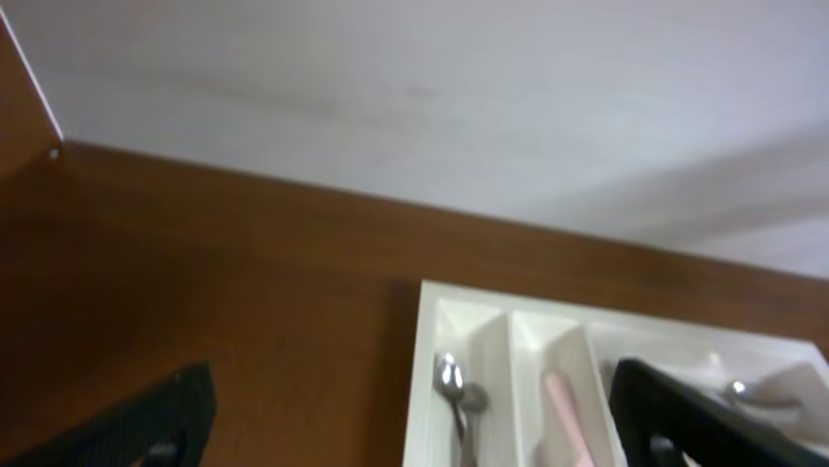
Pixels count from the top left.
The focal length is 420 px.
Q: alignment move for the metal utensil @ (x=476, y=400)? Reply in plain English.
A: 5.9 centimetres to the right and 25.1 centimetres down to line up with the metal utensil @ (x=476, y=400).
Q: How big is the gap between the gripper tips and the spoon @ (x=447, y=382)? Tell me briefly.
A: I estimate 34.1 centimetres.
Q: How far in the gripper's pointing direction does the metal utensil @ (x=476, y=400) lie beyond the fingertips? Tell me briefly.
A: Around 22.4 centimetres to go.
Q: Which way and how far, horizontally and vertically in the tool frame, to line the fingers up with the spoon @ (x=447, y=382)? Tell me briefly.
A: Move 3.1 centimetres to the right and 24.2 centimetres down.
